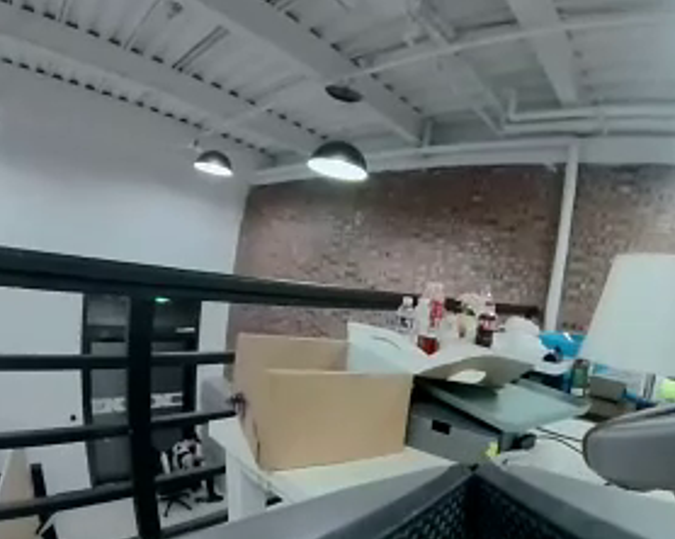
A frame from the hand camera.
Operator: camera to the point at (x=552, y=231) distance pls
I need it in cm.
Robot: 296.3 cm
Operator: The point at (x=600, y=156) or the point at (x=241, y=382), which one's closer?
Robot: the point at (x=241, y=382)
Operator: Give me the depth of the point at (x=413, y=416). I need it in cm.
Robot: 56.6 cm
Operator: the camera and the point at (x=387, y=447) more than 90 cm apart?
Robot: no
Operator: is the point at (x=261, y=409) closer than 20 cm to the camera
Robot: no
